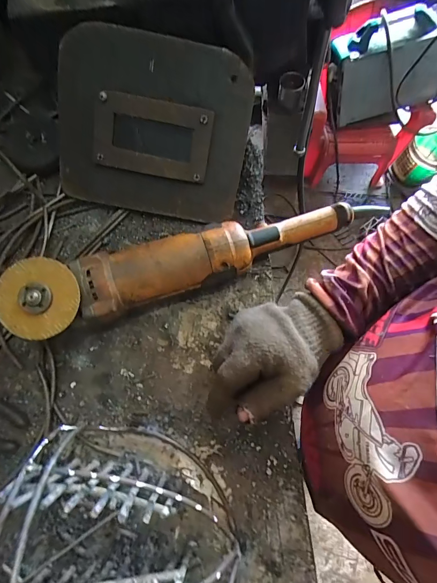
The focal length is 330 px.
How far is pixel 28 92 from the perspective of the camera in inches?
17.77

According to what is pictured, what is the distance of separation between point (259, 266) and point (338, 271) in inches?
3.83

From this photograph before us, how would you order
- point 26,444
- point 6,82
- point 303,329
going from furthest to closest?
1. point 6,82
2. point 26,444
3. point 303,329

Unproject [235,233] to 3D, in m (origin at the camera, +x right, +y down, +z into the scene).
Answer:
(0.018, -0.062, 0.349)

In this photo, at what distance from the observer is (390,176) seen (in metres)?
1.404

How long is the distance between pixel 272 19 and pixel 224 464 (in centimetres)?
50.4

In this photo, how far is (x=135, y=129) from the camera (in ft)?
1.236

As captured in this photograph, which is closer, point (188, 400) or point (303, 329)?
point (303, 329)

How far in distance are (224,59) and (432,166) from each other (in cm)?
129.3

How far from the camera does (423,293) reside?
0.990 ft

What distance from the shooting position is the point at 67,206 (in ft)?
1.388

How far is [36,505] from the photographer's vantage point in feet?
0.840

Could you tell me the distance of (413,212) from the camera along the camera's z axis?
1.055 ft

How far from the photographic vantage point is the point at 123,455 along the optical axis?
0.349 metres

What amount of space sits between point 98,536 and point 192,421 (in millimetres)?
141

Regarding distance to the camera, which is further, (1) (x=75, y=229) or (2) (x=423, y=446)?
(1) (x=75, y=229)

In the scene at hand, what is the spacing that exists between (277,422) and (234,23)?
0.427 m

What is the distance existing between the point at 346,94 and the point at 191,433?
122.9 cm

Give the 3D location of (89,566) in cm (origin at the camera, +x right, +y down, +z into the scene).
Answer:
(-12.6, 26.7, 31.8)

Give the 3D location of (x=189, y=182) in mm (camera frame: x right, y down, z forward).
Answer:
(-35, -132, 398)

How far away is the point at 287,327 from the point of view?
314 millimetres

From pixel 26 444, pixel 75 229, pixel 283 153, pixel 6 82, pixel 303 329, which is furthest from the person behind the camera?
pixel 283 153

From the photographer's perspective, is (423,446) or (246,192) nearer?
(423,446)
